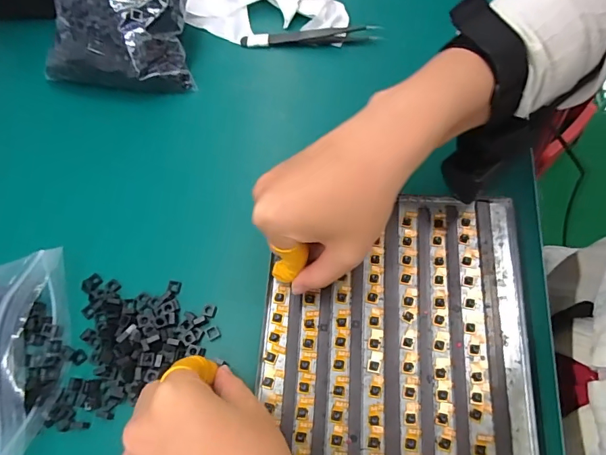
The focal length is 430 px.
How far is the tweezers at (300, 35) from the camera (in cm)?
39.6
